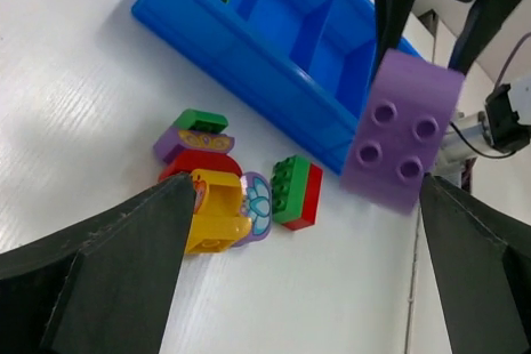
Prompt: vertically in the picture, does the purple lego seen at (413, 95) go down or up to reach the green lego seen at (289, 182)?
Response: down

Prompt: is the green lego seen at (289, 182) left of the gripper? True or false?
Response: true

Prompt: So in this frame, is the gripper off to the left or the right of the purple lego seen at (413, 95)?
Response: left

Prompt: If the robot picked up the green lego seen at (289, 182) and set it down at the purple lego seen at (413, 95), would the object move farther from the camera or closer to the camera?
Response: closer

